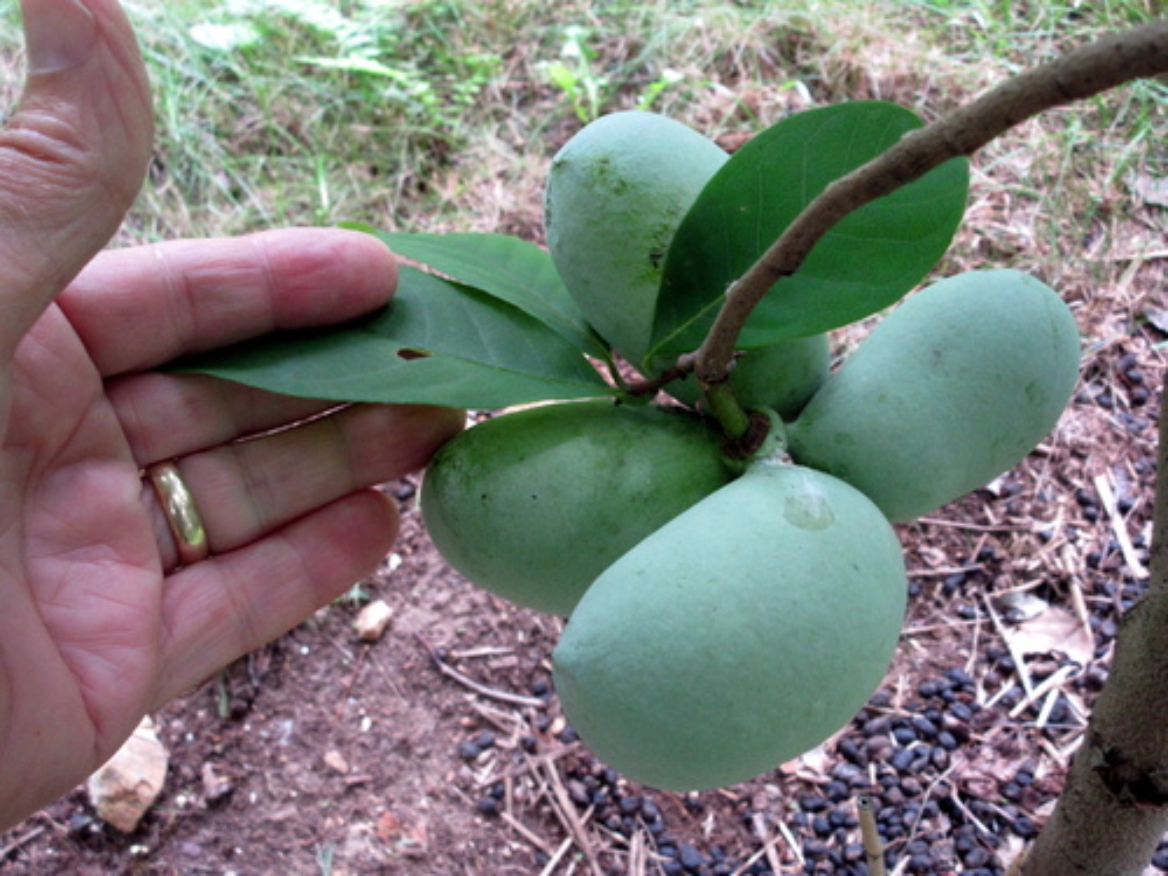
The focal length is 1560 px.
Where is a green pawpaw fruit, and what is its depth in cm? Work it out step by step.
Location: (734, 634)
Edge pixels: (585, 741), (884, 522)
Size in pixels = sqrt((884 - 585)**2 + (741 - 522)**2) = 371 px
True size ~ 6.9 cm
Depth = focal length * true size / size in pixels = 1560 * 6.9 / 371 = 29.0 cm
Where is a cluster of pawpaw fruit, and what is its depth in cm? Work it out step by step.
Location: (706, 529)
Edge pixels: (561, 701), (977, 272)
Size in pixels = sqrt((977 - 561)**2 + (701 - 272)**2) = 598 px
True size ~ 12.1 cm
Depth = focal length * true size / size in pixels = 1560 * 12.1 / 598 = 31.6 cm
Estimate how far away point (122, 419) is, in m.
0.39
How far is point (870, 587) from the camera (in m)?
0.30
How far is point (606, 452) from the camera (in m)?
0.33
